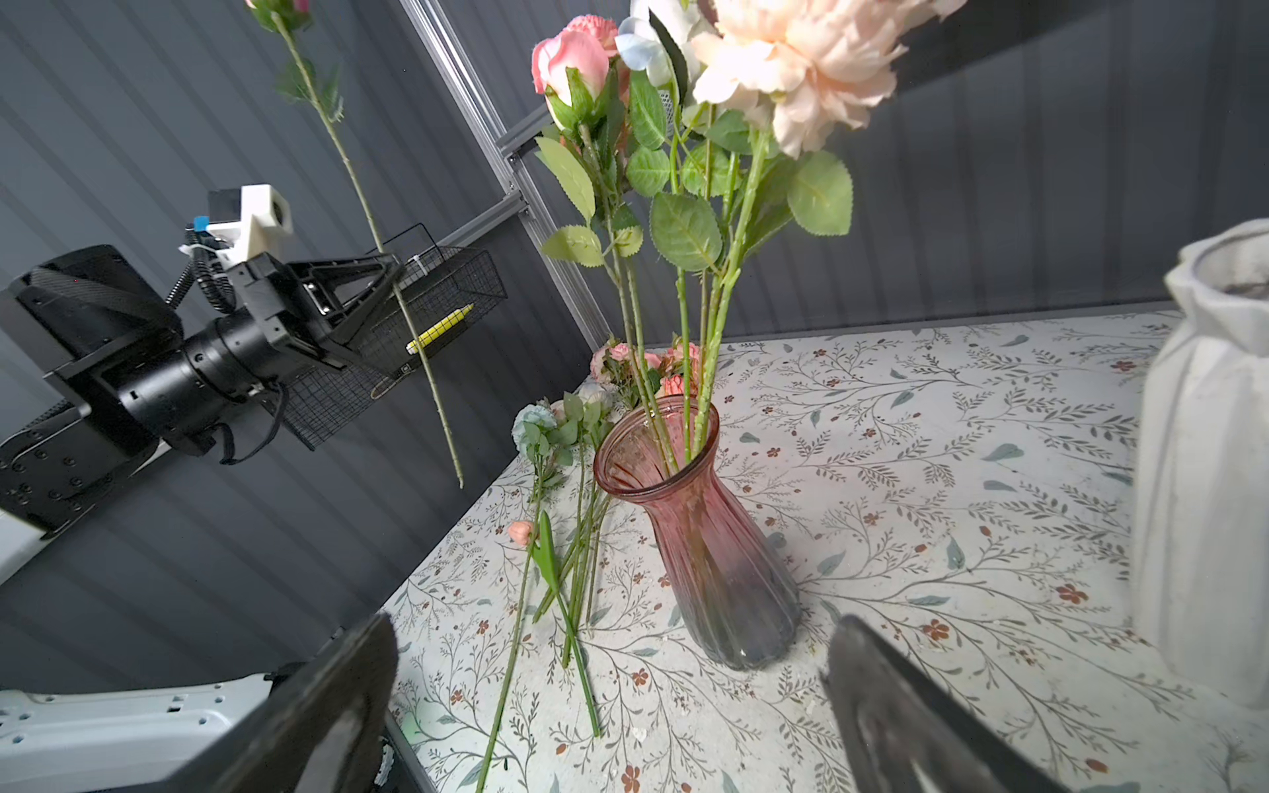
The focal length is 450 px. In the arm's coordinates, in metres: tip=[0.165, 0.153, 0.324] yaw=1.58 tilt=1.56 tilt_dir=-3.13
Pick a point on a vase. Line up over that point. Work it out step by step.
Vase: at (733, 585)
Spot straight below the gripper: below the image
Gap right in the image ≈ -0.001 m
Gap up in the image ≈ 0.175 m
Image right, in the arm's axes = (cos(yaw), sin(yaw)) = (cos(1.58), sin(1.58)) = (-0.009, 1.000)
Image up, in the arm's axes = (-sin(yaw), cos(yaw)) = (-1.000, -0.009)
Move = gap right × image right + gap up × image up = -0.001 × (-0.009, 1.000) + 0.175 × (-1.000, -0.009) = (-0.175, -0.003) m
Goal = tip + move = (0.165, 0.153) + (-0.175, -0.003) = (-0.010, 0.150) m
Distance to move = √((-0.175)² + (-0.003)²) = 0.175 m
Lined up already (within 0.02 m)? 0.175 ≥ 0.02, so no
